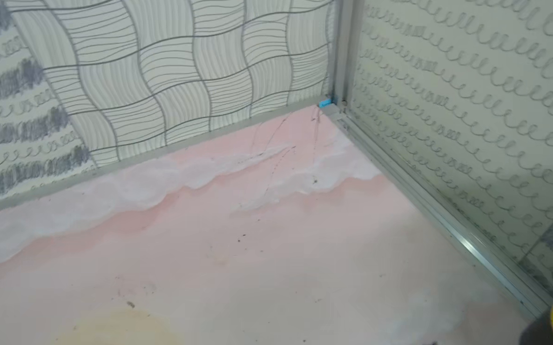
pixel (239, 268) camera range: 12in
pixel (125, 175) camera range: 16in
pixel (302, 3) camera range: 17in
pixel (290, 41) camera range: 18in
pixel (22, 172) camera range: 16in
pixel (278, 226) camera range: 13in
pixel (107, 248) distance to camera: 13in
